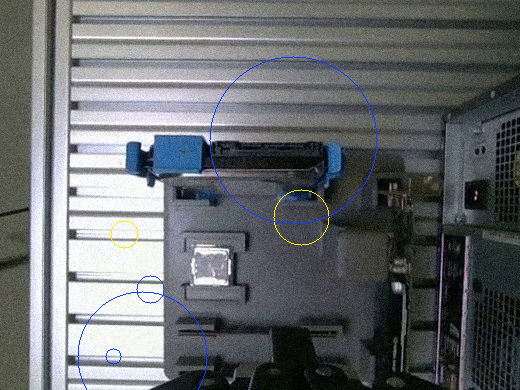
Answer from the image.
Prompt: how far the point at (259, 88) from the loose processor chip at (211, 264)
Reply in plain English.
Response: The actual distance between the point at (259, 88) and the loose processor chip at (211, 264) is close to 16.5 cm.

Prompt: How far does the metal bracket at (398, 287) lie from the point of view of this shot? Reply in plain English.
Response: The metal bracket at (398, 287) has a depth from the camera of 29.8 cm.

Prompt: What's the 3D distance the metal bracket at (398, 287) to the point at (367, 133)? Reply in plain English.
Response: The Euclidean distance from the metal bracket at (398, 287) to the point at (367, 133) measures 14.8 cm.

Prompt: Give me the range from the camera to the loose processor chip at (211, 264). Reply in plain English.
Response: The loose processor chip at (211, 264) is at a depth of 35.8 cm.

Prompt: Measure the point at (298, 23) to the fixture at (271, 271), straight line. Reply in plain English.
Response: The distance from the point at (298, 23) to the fixture at (271, 271) is 22.7 cm.

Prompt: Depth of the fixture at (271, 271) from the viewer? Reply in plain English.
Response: The fixture at (271, 271) appears at a camera distance of 36.8 cm.

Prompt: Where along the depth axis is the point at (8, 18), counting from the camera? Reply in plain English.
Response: The point at (8, 18) sits 122.7 cm from the camera.

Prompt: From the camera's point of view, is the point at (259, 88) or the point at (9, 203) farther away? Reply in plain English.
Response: Comparing the point at (9, 203) with the point at (259, 88), the object at greater depth is the point at (9, 203).

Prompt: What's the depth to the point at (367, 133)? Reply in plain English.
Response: Seen from the camera, the point at (367, 133) lies at a depth of 37.9 cm.

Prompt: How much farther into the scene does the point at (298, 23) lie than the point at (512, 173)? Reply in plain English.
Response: With the point at (512, 173) set to zero depth, the point at (298, 23) sits at 9.0 cm.

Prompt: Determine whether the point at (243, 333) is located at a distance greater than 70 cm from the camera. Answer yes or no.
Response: No.

